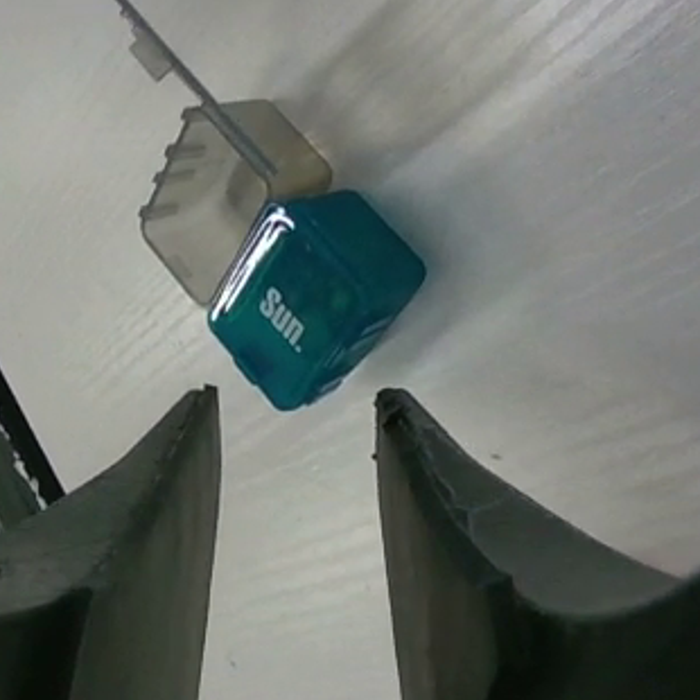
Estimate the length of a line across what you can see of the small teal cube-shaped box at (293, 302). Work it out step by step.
Physical size ≈ 4.2 cm
Opposite edges: (236, 360), (380, 217)
Size in the image = √((380 − 236)² + (360 − 217)²) = 203 px
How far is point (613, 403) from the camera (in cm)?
15.8
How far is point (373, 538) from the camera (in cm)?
20.8
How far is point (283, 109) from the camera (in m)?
0.188
